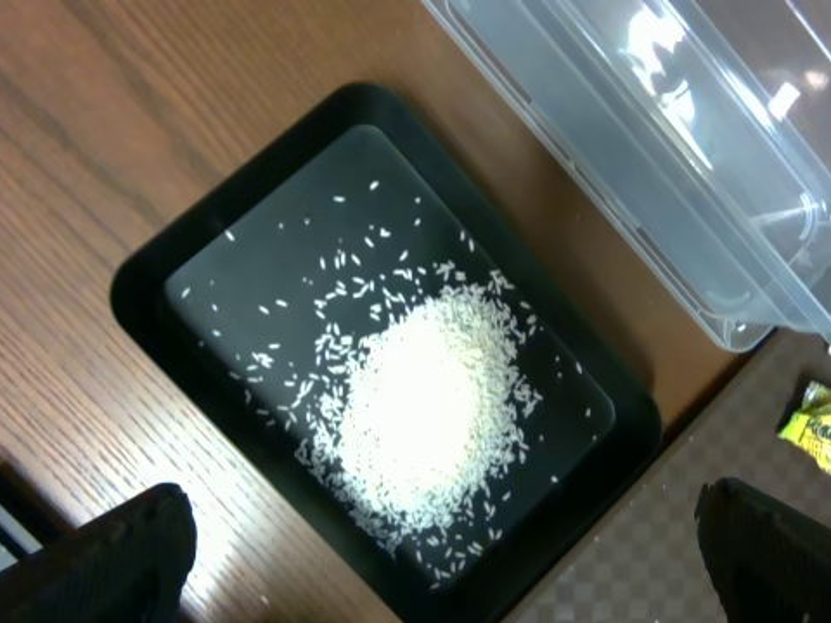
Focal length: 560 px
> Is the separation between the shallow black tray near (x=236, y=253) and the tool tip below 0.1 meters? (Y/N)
N
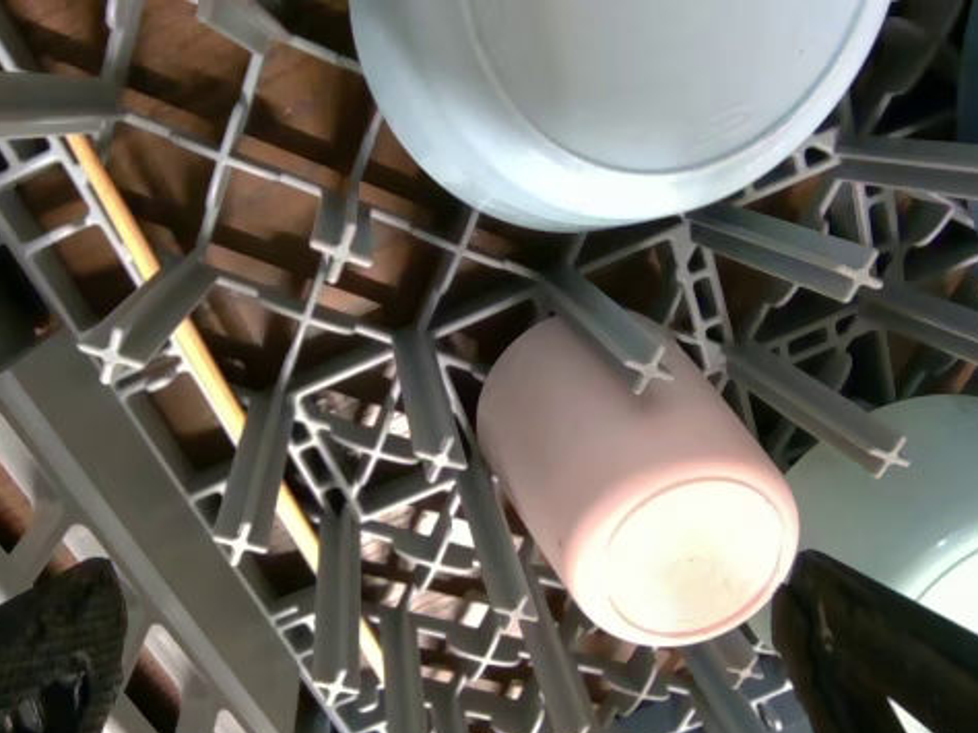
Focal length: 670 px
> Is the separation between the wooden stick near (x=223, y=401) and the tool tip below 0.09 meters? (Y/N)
N
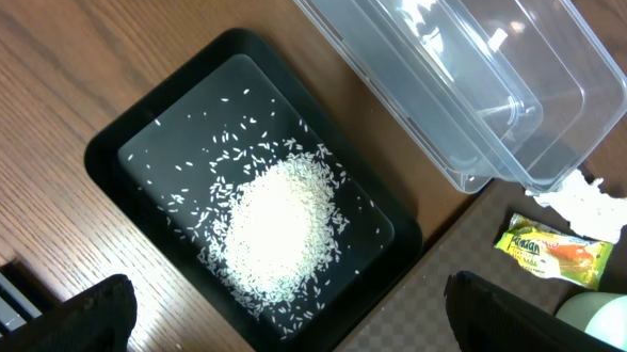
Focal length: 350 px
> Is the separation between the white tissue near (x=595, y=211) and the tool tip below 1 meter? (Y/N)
Y
